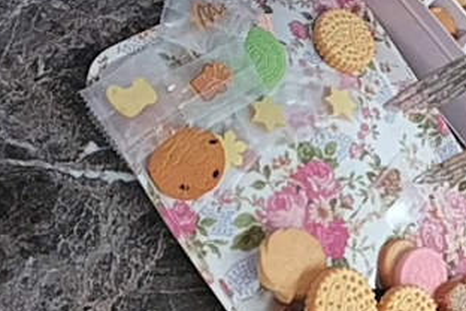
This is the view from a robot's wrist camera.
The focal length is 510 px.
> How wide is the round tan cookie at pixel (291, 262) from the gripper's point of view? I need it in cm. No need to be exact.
approx. 4 cm
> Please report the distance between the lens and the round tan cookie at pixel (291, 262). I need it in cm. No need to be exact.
approx. 28 cm
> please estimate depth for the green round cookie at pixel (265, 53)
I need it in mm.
approx. 321 mm
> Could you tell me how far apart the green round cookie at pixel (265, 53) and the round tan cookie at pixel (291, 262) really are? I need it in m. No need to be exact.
approx. 0.13 m
